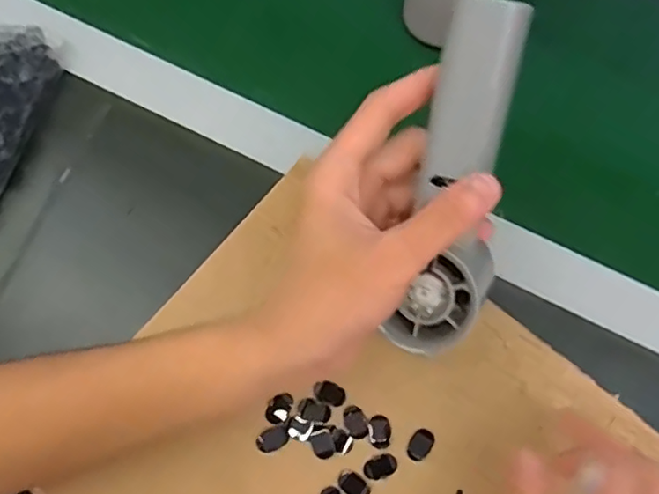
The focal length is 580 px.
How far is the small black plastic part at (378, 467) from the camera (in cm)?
34.5
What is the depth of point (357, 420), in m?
0.346
